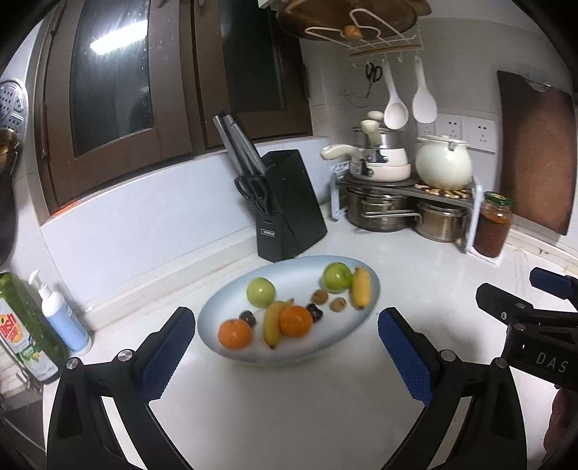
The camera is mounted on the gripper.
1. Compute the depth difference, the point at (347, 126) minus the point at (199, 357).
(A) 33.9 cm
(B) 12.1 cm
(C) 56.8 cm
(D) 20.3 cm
(A)
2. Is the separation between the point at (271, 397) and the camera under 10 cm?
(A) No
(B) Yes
(A)
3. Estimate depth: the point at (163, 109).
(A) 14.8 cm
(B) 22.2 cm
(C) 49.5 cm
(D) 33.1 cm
(D)
